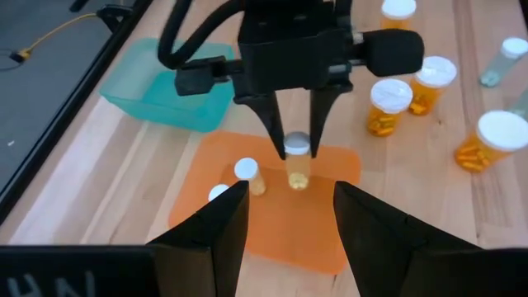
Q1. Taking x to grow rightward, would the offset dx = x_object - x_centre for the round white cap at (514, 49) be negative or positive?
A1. positive

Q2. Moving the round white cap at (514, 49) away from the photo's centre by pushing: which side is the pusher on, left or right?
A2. left

